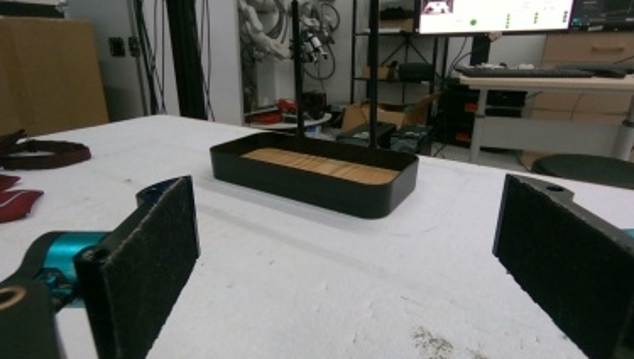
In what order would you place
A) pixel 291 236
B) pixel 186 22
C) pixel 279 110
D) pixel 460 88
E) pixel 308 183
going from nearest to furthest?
1. pixel 291 236
2. pixel 308 183
3. pixel 186 22
4. pixel 460 88
5. pixel 279 110

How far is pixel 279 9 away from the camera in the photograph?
113.36 inches

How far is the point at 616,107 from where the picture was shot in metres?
2.081

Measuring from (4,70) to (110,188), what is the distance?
1.465 meters

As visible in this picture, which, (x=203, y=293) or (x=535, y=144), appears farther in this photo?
(x=535, y=144)

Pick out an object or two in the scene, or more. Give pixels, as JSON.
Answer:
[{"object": "wooden floor", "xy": [328, 168]}]

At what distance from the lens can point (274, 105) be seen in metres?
2.999

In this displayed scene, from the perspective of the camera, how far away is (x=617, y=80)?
1.245 metres

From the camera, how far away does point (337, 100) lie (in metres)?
3.450

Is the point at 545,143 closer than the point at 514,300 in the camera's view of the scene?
No

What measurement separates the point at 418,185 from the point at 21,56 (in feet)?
5.585

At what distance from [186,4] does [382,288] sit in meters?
1.038

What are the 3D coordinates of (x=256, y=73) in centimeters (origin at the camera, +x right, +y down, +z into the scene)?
(-49.9, -86.6, 300.0)

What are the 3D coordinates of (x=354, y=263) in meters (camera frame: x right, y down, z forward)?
(0.024, 0.054, 0.237)

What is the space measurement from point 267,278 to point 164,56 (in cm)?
171.1

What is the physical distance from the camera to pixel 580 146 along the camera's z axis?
1646mm

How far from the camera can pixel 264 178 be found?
1.117ft

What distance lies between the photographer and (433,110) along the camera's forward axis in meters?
2.837
